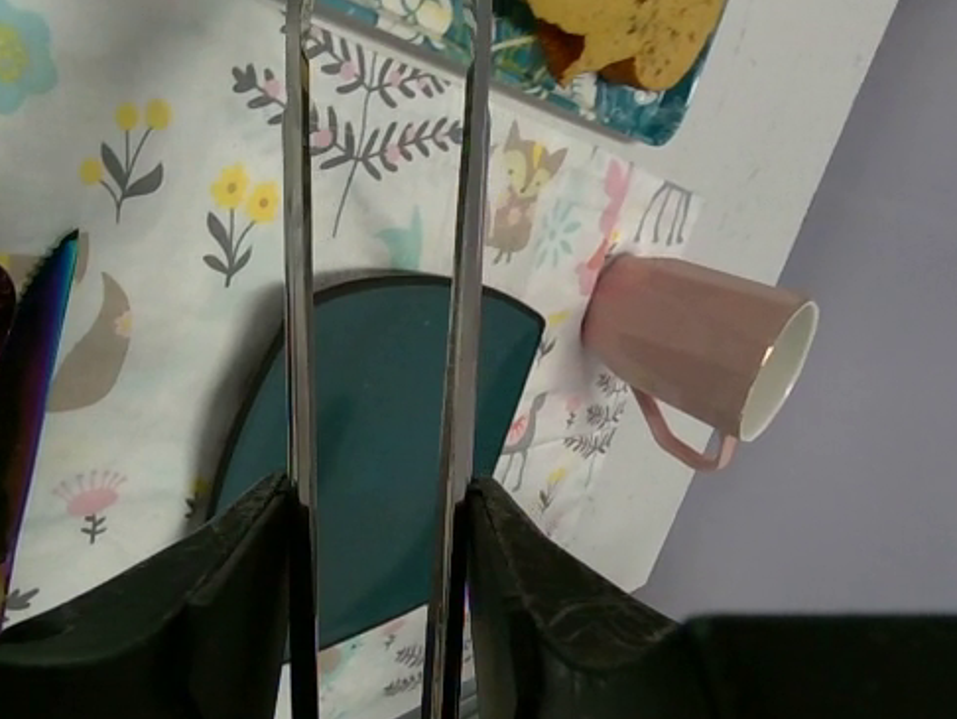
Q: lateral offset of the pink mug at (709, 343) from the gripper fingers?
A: 16.1 centimetres right
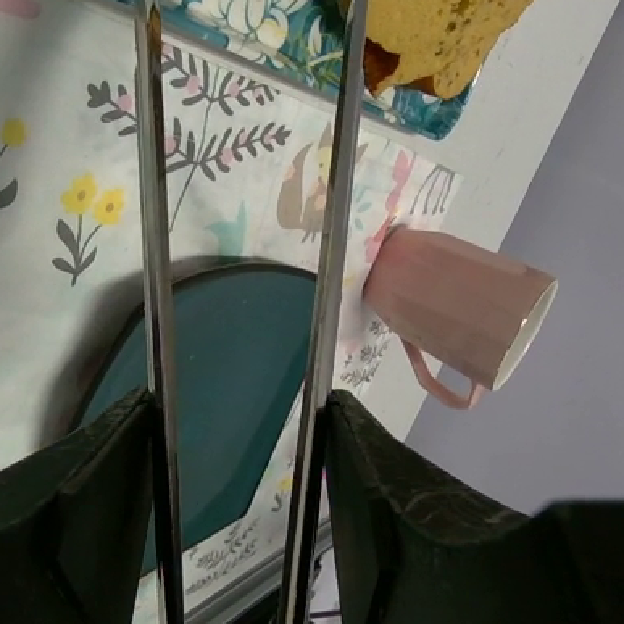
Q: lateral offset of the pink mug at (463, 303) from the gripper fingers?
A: 12.9 centimetres right
